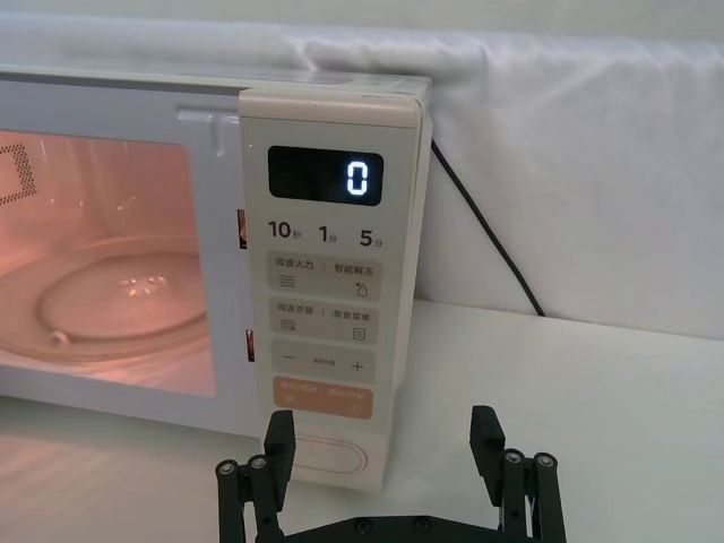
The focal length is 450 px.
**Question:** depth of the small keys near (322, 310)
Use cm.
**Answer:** 24 centimetres from the camera.

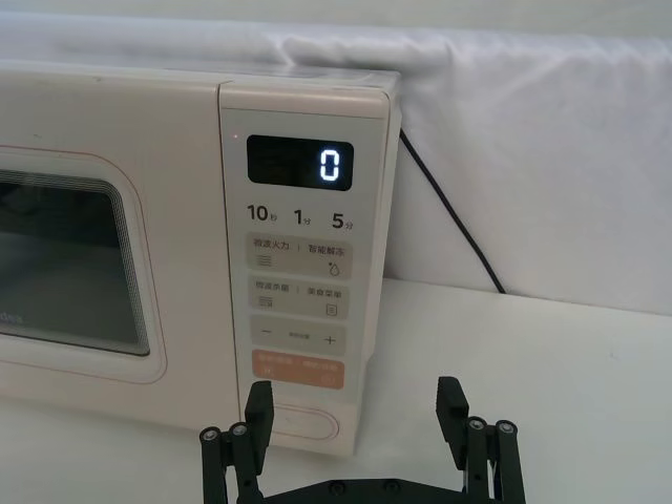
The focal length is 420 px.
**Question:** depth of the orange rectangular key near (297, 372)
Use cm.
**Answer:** 27 centimetres from the camera.

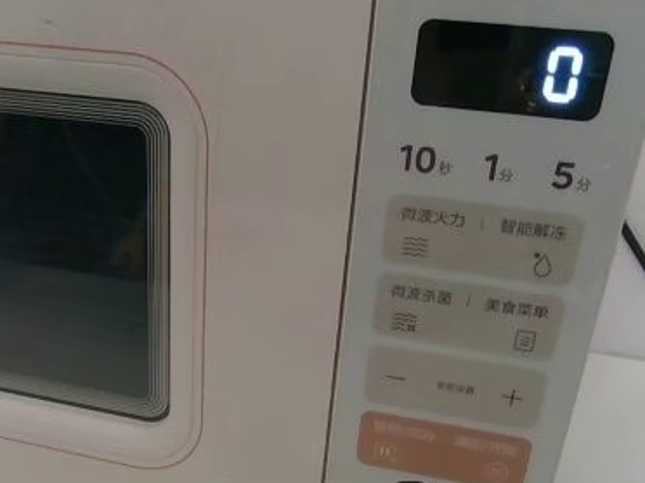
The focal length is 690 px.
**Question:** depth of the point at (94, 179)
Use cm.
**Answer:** 24 centimetres from the camera.

